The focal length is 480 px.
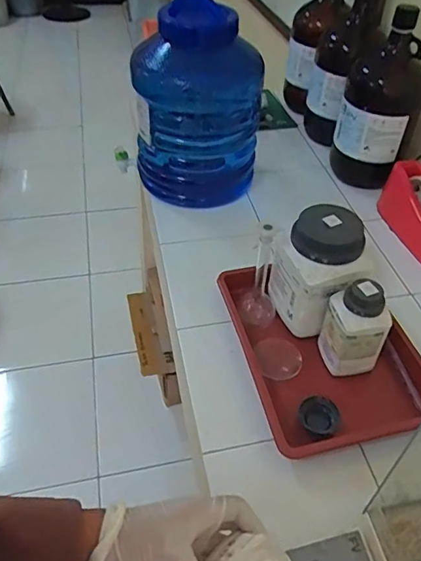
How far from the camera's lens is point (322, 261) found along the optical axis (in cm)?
65.3

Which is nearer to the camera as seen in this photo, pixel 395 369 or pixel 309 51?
pixel 395 369

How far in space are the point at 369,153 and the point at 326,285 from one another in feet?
1.41

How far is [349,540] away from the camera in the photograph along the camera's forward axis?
506 mm

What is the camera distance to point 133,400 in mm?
1805

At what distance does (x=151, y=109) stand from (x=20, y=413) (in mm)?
1274

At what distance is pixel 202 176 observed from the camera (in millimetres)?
926

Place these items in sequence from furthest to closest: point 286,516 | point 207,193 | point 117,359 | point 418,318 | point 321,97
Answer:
point 117,359 → point 321,97 → point 207,193 → point 418,318 → point 286,516

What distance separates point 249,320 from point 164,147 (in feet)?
1.25

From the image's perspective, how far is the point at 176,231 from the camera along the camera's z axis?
1008 millimetres

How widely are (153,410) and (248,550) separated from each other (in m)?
1.50

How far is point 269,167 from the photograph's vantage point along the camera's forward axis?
113.4 cm

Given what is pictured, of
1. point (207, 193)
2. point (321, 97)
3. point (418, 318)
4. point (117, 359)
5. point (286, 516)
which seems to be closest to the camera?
point (286, 516)

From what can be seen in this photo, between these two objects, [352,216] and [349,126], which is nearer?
[352,216]

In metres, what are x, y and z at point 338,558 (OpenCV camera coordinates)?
(0.130, 0.281, 0.497)

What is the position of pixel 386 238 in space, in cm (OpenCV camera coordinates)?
(34.5, -8.3, 93.5)

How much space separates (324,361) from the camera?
705 mm

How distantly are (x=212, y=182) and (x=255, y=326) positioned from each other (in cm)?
33.1

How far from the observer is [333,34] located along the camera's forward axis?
104.8 centimetres

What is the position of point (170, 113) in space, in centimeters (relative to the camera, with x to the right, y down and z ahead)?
(-7.3, -30.8, 88.0)

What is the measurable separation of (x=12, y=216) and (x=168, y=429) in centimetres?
133.3

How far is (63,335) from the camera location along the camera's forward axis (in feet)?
5.74

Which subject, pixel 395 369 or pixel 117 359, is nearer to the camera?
pixel 395 369
